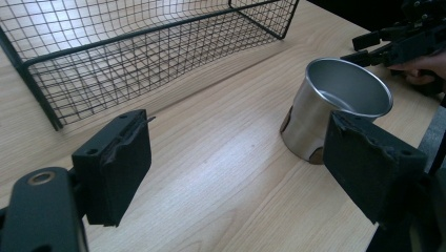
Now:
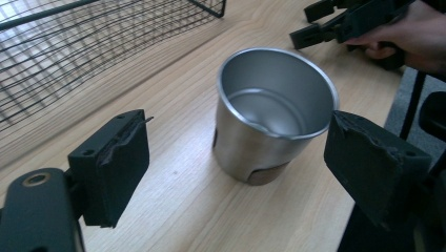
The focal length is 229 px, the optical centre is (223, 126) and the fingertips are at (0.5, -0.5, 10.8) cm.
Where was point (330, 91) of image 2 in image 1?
[386, 93]
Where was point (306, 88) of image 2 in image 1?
[364, 91]
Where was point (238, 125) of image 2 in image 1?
[319, 103]
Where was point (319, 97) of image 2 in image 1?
[375, 97]
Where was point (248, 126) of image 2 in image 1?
[330, 103]
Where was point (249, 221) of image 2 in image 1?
[310, 187]
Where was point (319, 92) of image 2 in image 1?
[375, 94]
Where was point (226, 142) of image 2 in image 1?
[301, 122]
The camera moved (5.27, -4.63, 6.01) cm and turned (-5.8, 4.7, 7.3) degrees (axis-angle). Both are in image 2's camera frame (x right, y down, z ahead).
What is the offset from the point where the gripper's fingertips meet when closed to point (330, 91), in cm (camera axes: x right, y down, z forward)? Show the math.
In image 1: (386, 93)
Lens distortion: small
Without the rotation = (386, 93) rotated by (5.8, -4.7, -7.3) degrees = (356, 52)
Parallax in y = 52 - 91 = -39 px
Pixels from centre = 52 - 126 = -74 px
Depth = (focal length * move down - pixels from centre * move ahead) / parallax = (229 * (-4.63) - (-74) * 6.01) / (-39) = (-1060.27 - (-444.74)) / (-39) = -615.53 / (-39) = 15.8 cm
Right of the camera = (x - centre x) * depth / focal length = (330 - 223) * 15.8 / 229 = 7.4 cm
Down from the camera = (y - centre y) * depth / focal length = (91 - 126) * 15.8 / 229 = -2.4 cm
From the fingertips = (right, down, depth) - fingertips = (7.4, -2.4, 15.8) - (0.5, -0.5, 10.8) = (6.9, -1.9, 5.0) cm
Between the fingers? no
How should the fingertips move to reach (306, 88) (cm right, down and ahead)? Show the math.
In image 1: (364, 91)
Lens distortion: small
Without the rotation = (364, 91) rotated by (5.8, -4.7, -7.3) degrees = (336, 53)
Parallax in y = 53 - 88 = -35 px
Pixels from centre = 53 - 126 = -73 px
Depth = (focal length * move down - pixels from centre * move ahead) / parallax = (229 * (-4.63) - (-73) * 6.01) / (-35) = (-1060.27 - (-438.73)) / (-35) = -621.54 / (-35) = 17.8 cm
Right of the camera = (x - centre x) * depth / focal length = (306 - 223) * 17.8 / 229 = 6.5 cm
Down from the camera = (y - centre y) * depth / focal length = (88 - 126) * 17.8 / 229 = -3.0 cm
From the fingertips = (right, down, depth) - fingertips = (6.5, -3.0, 17.8) - (0.5, -0.5, 10.8) = (6.0, -2.5, 7.0) cm
Between the fingers? no
